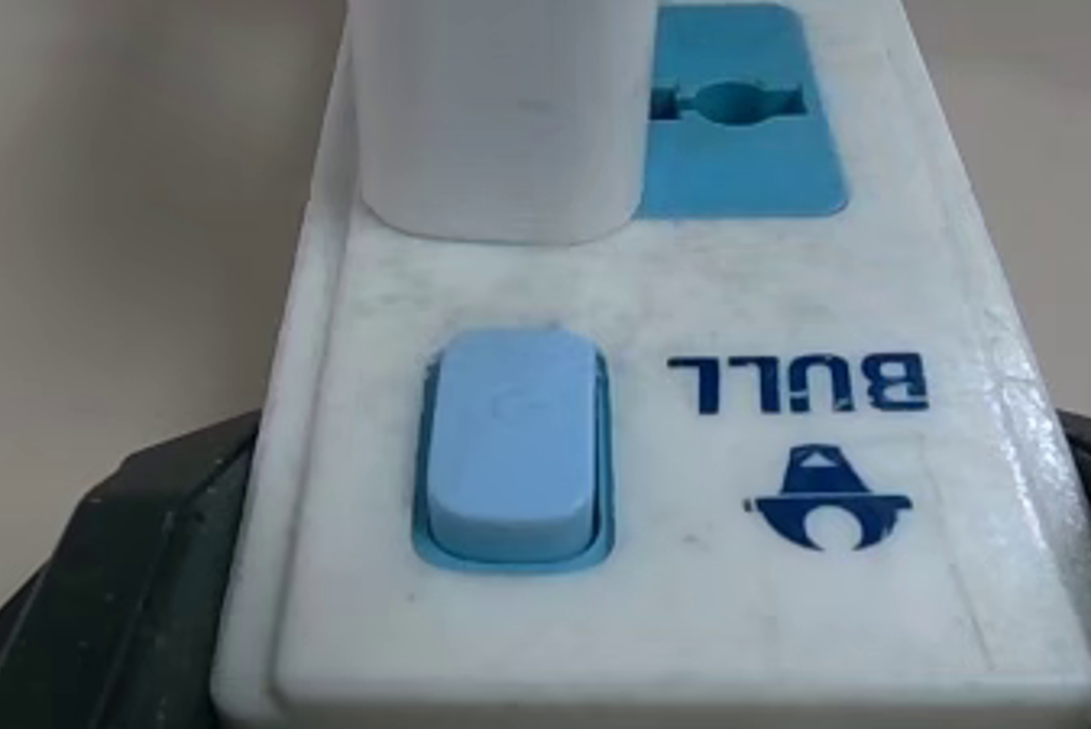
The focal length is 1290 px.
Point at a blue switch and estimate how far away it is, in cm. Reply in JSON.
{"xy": [513, 435], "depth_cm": 8.4}
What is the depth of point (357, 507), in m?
0.083
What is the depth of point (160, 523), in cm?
7.8
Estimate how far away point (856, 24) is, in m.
0.125
